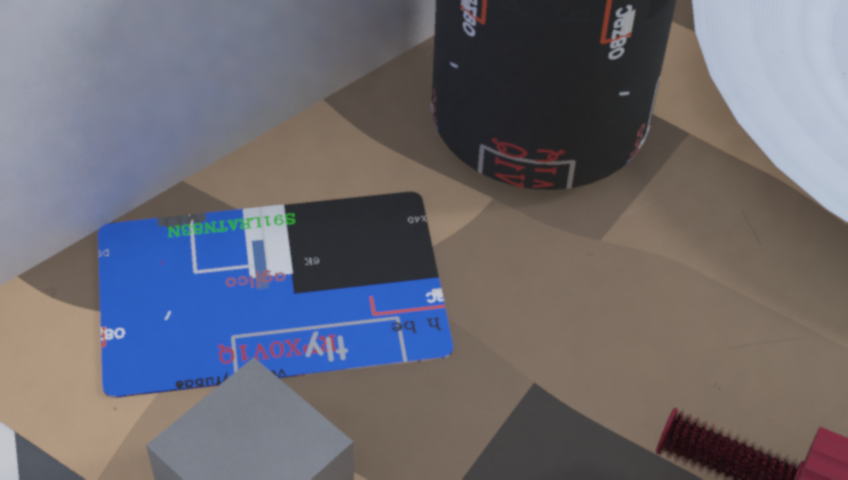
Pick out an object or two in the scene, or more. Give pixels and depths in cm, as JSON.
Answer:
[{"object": "card", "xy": [268, 293], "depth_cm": 37.2}]

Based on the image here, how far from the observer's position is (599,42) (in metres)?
0.348

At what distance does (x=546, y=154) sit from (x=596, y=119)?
1.7cm

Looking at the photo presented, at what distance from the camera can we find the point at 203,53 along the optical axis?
0.368 meters

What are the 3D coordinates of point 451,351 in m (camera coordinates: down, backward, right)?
(0.028, -0.362, 0.007)

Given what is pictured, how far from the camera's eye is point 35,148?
1.145 feet

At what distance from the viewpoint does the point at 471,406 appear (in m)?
0.354

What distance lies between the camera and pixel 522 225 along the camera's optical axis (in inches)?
15.31

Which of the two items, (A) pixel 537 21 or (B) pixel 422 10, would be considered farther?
(B) pixel 422 10

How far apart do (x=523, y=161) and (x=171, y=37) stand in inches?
3.75

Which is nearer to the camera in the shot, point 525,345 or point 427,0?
point 525,345

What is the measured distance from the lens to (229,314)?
14.47 inches

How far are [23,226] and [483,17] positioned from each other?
125 mm

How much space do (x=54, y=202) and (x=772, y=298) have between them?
18.4 centimetres

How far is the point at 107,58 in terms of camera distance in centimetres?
34.6

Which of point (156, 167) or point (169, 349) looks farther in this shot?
point (156, 167)

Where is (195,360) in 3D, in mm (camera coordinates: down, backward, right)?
(30, -359, -56)

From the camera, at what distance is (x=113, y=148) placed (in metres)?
0.368
